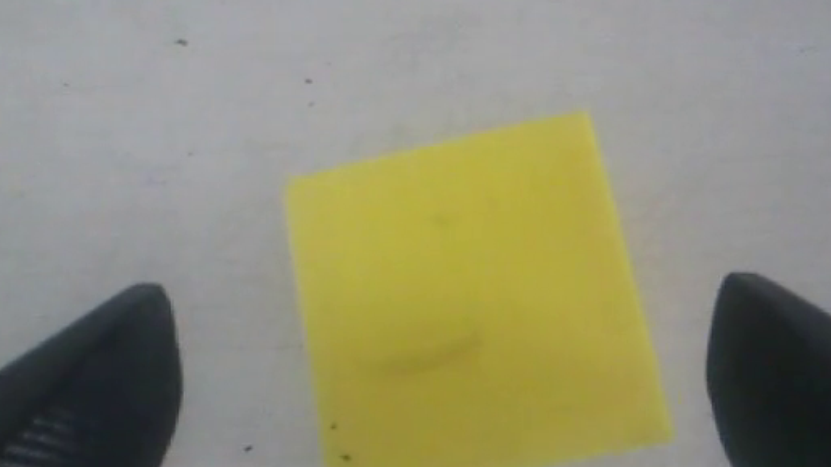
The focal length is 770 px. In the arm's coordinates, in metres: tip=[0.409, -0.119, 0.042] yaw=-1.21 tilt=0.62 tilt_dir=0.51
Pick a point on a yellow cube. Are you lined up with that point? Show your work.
Yellow cube: pixel (480, 340)
Going straight down, the gripper lands at: (441, 373)
Error right in the picture ≈ 0.008 m
Error up in the picture ≈ 0.006 m
Picture right, in the arm's axes = (cos(yaw), sin(yaw)) = (cos(-1.21), sin(-1.21)) = (0.353, -0.936)
Picture up, in the arm's axes = (-sin(yaw), cos(yaw)) = (0.936, 0.353)
Move = error right × picture right + error up × picture up = 0.008 × (0.353, -0.936) + 0.006 × (0.936, 0.353) = (0.008, -0.005) m
New position = tip + move = (0.409, -0.119) + (0.008, -0.005) = (0.417, -0.124) m
Distance to move = √(0.008² + (-0.005)²) = 0.009 m
Lined up (within 0.02 m)? 0.009 < 0.02, so yes
